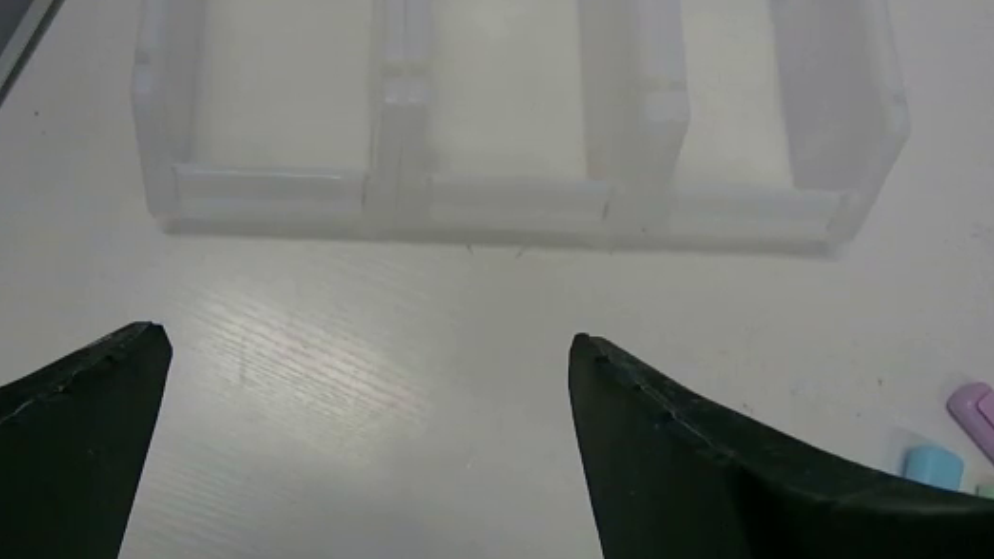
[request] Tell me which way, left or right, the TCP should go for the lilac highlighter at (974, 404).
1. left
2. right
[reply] 2
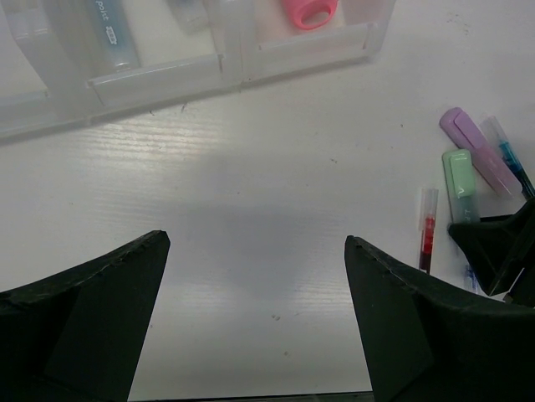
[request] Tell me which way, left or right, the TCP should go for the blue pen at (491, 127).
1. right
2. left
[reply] 1
